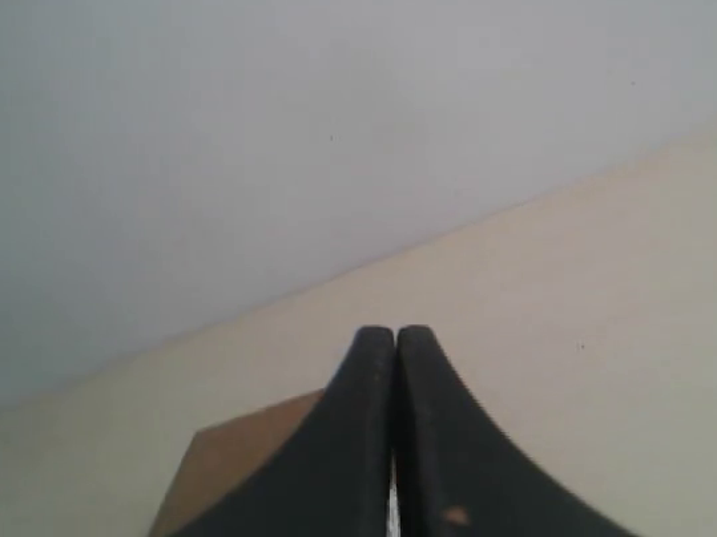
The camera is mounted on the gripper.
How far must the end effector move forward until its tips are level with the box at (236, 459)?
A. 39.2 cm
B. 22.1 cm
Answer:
B
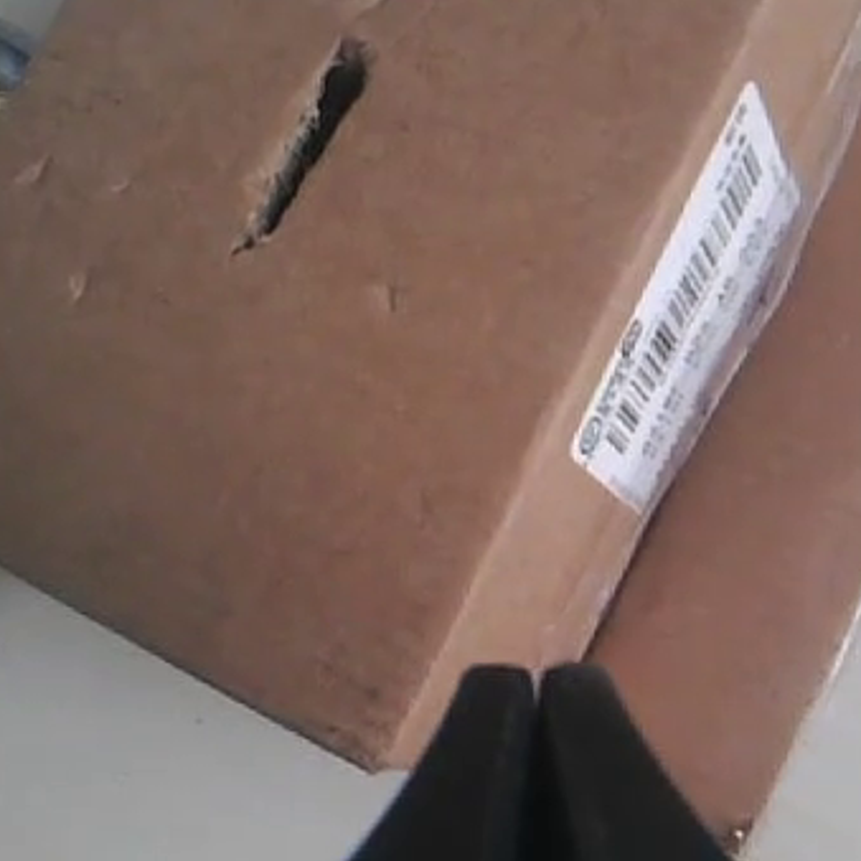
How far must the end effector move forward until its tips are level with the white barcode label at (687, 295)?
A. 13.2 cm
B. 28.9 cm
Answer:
A
